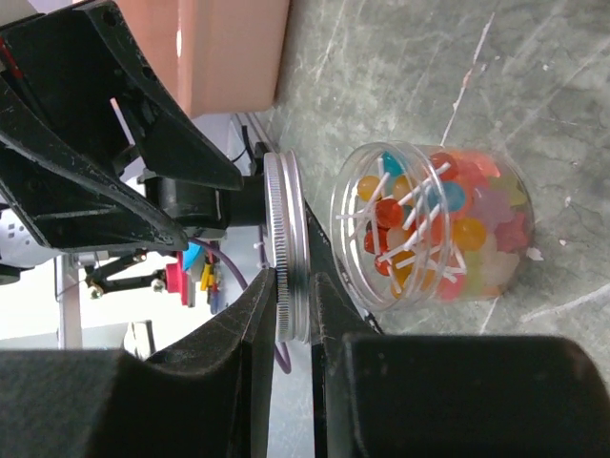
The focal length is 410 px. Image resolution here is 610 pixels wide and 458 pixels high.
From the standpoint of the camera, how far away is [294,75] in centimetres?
45.6

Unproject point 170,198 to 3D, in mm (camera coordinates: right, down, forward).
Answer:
(-143, -32, 440)

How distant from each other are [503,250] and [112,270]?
1389mm

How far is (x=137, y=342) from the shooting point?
3.103 meters

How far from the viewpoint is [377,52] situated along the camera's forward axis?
0.297 meters

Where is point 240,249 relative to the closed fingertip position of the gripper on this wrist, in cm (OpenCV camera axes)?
(-11.0, 1.8, 58.3)

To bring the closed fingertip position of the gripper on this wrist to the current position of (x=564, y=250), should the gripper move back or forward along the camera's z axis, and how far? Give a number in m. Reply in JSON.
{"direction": "forward", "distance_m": 0.022}

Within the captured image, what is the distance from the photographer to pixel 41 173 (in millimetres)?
206

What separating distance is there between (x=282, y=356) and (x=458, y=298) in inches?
14.57

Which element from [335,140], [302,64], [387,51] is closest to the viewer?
[387,51]

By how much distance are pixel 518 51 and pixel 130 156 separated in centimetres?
23.0

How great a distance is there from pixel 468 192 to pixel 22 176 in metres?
0.207

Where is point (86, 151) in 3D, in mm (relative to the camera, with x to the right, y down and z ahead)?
(-123, -44, 233)

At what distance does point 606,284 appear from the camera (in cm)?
15.6

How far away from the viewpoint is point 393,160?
199 millimetres

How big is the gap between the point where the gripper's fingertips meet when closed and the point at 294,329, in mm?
18

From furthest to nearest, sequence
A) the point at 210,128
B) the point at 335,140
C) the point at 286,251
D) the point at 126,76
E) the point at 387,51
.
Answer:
the point at 210,128, the point at 335,140, the point at 387,51, the point at 126,76, the point at 286,251

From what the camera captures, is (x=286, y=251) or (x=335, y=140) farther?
(x=335, y=140)

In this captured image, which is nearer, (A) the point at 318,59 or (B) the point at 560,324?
(B) the point at 560,324

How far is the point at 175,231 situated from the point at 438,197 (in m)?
0.124

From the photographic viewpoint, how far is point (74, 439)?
0.099ft

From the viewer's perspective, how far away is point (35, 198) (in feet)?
0.674

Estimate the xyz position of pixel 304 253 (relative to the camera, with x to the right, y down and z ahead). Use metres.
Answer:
(0.000, 0.008, 0.144)

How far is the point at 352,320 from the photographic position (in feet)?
0.313

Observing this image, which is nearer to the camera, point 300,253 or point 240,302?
point 240,302

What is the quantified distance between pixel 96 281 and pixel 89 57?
1.299 m

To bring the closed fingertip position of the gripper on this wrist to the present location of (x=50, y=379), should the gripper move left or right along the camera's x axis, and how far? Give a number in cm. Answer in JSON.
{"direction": "left", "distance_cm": 1.7}
